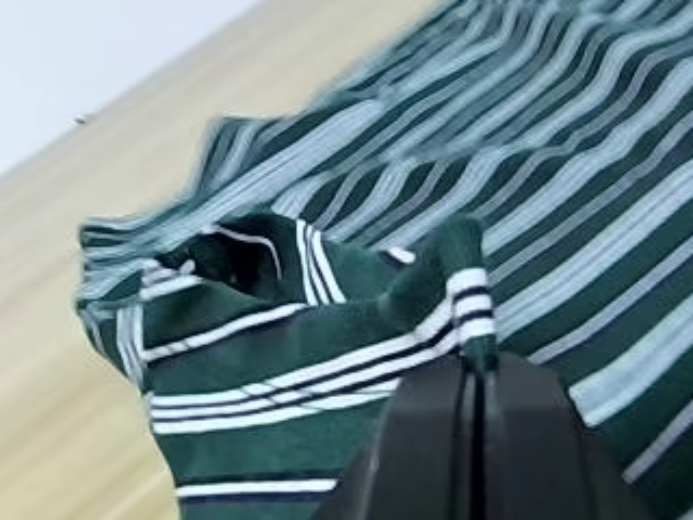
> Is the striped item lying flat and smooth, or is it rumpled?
The striped item is rumpled, with raised folds and creases.
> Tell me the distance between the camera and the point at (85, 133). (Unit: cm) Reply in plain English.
59.2 centimeters from the camera.
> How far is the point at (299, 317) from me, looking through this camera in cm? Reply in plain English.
Estimated at 17.4 centimeters.
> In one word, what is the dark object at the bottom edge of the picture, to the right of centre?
Gripper
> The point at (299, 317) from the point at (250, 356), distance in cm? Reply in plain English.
Roughly 1.6 centimeters.
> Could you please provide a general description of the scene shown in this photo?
A dark green cloth with white and pale stripes lies rumpled across a light, wood-toned surface. The dark jaws of a gripper are visible at the bottom of the view, meeting a raised fold of the fabric. A plain, pale area fills the upper left corner.
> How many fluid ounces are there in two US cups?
There are 16 US fluid ounces in two US cups.
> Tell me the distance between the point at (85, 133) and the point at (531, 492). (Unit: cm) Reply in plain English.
They're about 59.0 centimeters apart.
